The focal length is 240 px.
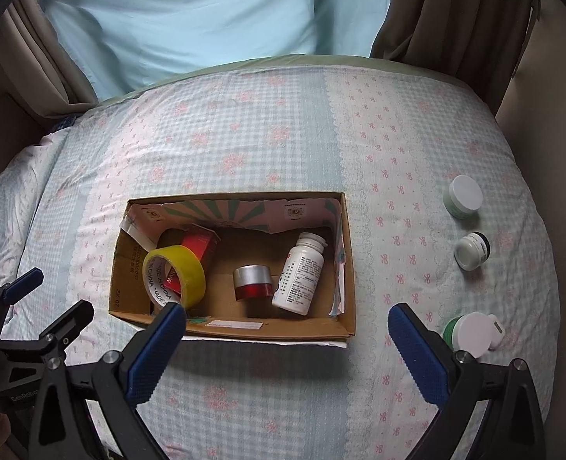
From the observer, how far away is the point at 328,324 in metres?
0.268

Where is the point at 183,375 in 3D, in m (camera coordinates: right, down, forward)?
(-0.156, 0.223, 0.298)

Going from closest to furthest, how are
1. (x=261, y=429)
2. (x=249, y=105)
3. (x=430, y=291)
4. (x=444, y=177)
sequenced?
(x=261, y=429) → (x=430, y=291) → (x=444, y=177) → (x=249, y=105)

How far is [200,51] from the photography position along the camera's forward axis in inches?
28.17

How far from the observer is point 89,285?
0.369 meters

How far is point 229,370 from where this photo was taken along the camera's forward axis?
299 mm

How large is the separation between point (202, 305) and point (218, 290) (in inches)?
1.37

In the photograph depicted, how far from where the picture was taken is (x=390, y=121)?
0.433 meters

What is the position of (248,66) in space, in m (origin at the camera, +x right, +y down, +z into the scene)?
(-0.100, -0.465, 0.559)

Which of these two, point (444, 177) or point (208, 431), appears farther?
point (444, 177)

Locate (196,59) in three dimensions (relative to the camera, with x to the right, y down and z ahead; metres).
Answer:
(-0.354, -0.702, 0.748)

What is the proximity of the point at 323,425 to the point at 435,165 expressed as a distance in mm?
487

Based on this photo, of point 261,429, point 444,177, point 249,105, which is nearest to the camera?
point 261,429

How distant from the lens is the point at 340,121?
17.40 inches

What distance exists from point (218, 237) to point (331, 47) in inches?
33.13

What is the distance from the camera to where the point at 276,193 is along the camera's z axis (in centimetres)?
28.6

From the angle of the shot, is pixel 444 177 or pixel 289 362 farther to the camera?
pixel 444 177

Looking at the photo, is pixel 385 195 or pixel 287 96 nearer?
pixel 385 195

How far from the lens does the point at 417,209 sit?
358 millimetres

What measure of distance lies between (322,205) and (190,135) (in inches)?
14.04

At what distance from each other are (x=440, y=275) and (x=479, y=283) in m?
0.087

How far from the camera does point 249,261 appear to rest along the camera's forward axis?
35.7 cm

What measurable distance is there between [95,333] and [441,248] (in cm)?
65.6
